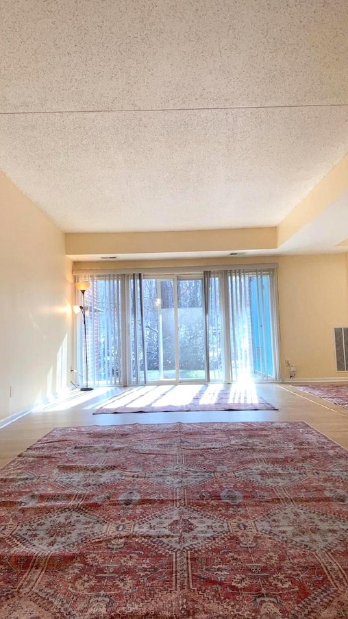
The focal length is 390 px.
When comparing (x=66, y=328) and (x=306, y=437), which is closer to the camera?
(x=306, y=437)

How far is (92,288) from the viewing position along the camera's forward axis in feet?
23.2

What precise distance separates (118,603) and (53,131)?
322 cm

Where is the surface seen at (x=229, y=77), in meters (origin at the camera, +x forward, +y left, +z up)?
(2.63, -0.36, 1.53)

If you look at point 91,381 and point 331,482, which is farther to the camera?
point 91,381

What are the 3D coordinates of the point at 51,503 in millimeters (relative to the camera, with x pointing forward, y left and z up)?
(1862, 587, -931)

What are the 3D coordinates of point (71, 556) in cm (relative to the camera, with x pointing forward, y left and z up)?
(139, 37, -89)

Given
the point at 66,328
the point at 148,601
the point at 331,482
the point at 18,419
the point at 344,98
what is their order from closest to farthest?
the point at 148,601
the point at 331,482
the point at 344,98
the point at 18,419
the point at 66,328

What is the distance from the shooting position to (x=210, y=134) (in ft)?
11.1

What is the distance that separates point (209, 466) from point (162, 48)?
249 cm

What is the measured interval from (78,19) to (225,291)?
17.5 ft

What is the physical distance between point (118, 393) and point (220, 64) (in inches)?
183

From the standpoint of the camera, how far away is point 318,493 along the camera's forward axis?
1.93 meters

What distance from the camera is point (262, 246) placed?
257 inches

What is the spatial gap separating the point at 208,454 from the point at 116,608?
1.58 m

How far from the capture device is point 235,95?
2.83 metres

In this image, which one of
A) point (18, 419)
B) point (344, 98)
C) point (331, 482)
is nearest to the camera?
point (331, 482)

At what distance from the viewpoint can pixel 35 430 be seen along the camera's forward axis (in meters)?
3.56

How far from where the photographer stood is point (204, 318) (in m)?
7.05

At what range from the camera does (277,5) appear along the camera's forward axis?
205 centimetres

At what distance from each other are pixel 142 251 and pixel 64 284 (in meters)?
1.39

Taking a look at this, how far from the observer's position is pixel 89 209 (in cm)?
526

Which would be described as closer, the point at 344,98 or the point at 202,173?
the point at 344,98
